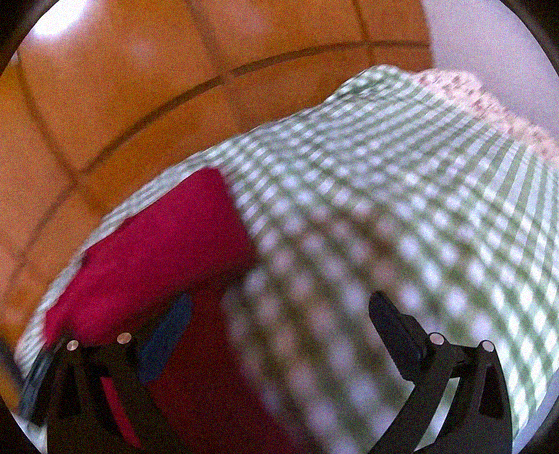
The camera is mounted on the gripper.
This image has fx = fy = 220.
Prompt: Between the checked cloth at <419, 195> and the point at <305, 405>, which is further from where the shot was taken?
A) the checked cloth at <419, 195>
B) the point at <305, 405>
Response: A

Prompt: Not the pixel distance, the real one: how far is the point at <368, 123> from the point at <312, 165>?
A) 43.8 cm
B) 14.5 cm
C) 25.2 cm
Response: B

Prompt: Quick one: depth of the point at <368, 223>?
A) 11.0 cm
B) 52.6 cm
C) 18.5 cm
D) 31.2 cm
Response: C

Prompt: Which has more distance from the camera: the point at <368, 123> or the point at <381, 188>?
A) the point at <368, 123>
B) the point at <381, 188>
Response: A

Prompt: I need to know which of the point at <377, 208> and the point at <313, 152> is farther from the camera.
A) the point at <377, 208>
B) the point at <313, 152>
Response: B

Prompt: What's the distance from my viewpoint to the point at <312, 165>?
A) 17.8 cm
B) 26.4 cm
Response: B

